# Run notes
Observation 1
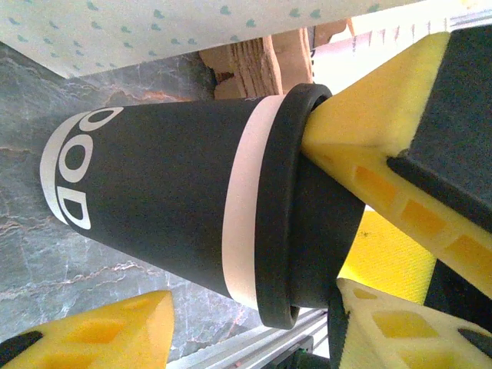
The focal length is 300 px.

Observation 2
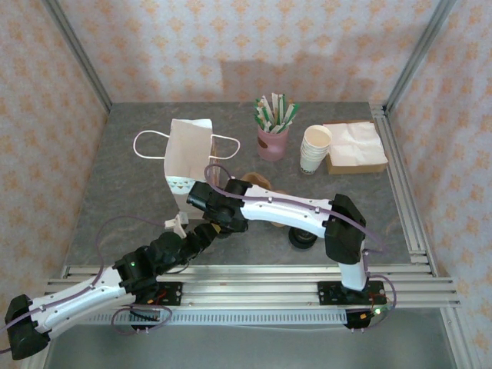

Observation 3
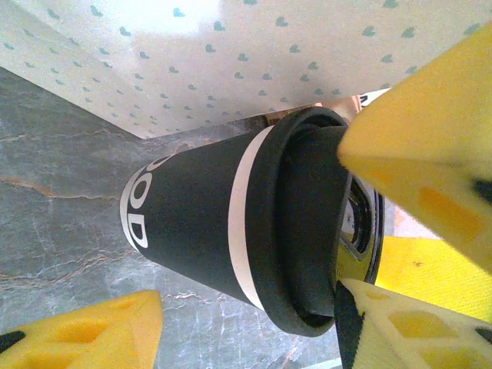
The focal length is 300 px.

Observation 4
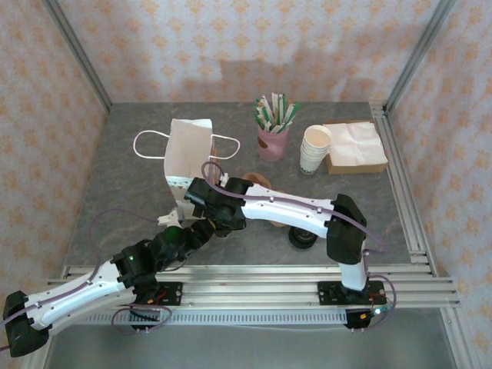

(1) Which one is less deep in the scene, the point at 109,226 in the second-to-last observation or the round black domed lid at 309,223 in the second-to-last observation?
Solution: The round black domed lid at 309,223 in the second-to-last observation.
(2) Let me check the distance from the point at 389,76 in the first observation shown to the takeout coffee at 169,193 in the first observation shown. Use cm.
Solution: About 6.5 cm.
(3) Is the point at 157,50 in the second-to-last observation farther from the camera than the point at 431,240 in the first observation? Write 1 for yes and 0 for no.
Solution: 1
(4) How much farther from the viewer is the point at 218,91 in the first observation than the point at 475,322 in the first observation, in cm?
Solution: About 14.1 cm.
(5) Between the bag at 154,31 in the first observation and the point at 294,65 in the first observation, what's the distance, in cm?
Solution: About 20.4 cm.
